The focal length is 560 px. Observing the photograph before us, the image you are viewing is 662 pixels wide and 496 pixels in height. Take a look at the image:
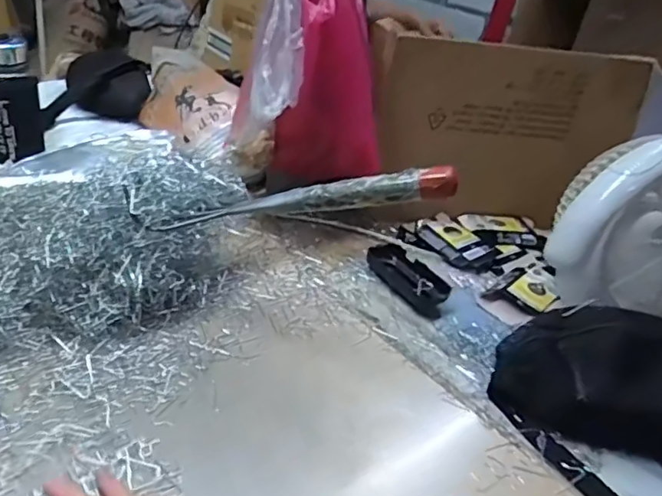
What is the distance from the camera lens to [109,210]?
19.75 inches

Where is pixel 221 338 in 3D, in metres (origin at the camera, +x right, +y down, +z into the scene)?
(-0.111, 0.092, 0.557)

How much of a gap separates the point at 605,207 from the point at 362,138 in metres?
0.271

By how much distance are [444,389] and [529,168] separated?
17.57 inches

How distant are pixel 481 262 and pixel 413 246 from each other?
90mm

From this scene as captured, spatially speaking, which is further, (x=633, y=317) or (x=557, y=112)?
(x=557, y=112)

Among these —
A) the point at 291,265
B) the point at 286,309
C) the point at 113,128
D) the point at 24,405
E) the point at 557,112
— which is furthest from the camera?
the point at 113,128

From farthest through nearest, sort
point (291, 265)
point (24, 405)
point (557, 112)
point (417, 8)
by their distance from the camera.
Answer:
point (417, 8), point (557, 112), point (291, 265), point (24, 405)

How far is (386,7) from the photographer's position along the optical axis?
201.7 cm

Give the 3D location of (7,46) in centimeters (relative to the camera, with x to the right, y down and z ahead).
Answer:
(-44.5, -27.8, 72.1)

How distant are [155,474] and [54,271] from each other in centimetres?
21.9

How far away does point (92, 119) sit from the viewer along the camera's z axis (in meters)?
0.937

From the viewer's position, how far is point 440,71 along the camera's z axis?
30.57 inches

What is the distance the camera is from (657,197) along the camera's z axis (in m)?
0.622

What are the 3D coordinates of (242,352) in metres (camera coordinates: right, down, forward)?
(-0.089, 0.104, 0.548)

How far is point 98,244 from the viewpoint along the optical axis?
0.507m

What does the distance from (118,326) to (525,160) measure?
0.621m

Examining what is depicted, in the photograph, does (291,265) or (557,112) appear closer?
(291,265)

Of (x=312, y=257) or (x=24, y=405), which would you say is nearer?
(x=24, y=405)

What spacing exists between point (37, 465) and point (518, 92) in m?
0.709

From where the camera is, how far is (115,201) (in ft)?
1.638

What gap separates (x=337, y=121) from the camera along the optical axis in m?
0.676

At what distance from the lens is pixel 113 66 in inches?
38.51
